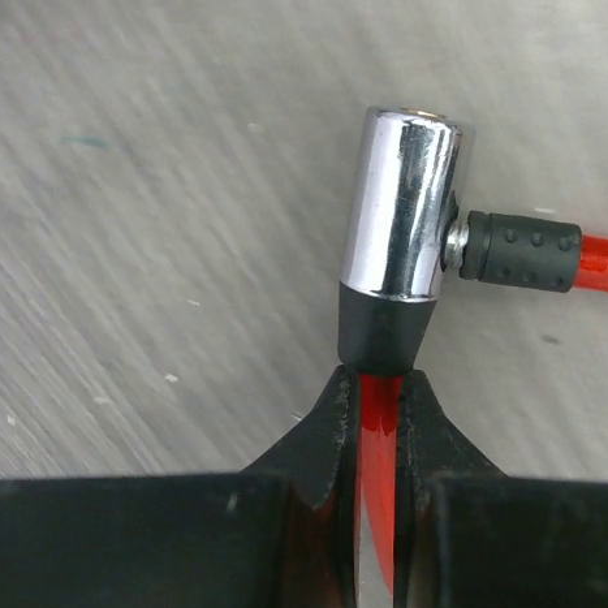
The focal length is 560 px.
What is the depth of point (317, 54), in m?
0.134
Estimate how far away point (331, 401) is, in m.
0.116
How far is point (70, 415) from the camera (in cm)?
18.3
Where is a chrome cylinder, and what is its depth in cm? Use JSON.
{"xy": [415, 143], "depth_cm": 11.7}
